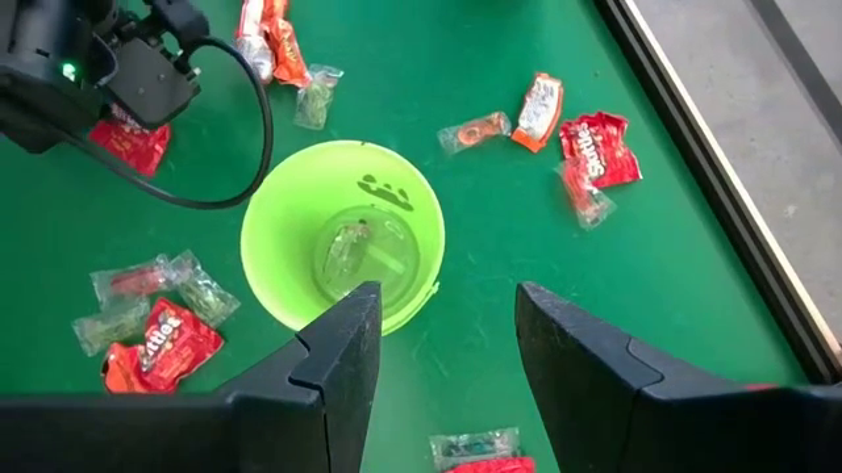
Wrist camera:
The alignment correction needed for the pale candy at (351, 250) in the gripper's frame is 7 centimeters left and 10 centimeters down.
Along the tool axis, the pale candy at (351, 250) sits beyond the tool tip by 27 centimeters.
